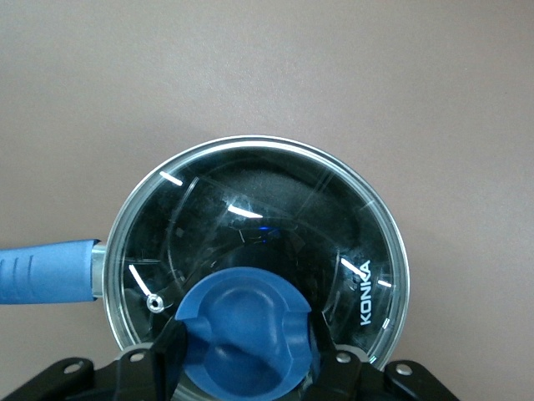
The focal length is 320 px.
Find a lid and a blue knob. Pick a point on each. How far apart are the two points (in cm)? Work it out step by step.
Lid: pixel (258, 243), depth ≈ 17.9 cm
Blue knob: pixel (246, 326), depth ≈ 13.4 cm
Offset in the image plane ≈ 2.9 cm
Depth offset = 17.9 − 13.4 = 4.5 cm
Straight-line distance = √(offset in the image plane² + depth offset²) = √(2.9² + 4.5²) = 5.4 cm
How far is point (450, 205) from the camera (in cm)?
26.1
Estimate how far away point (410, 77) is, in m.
0.249
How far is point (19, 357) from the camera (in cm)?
28.3
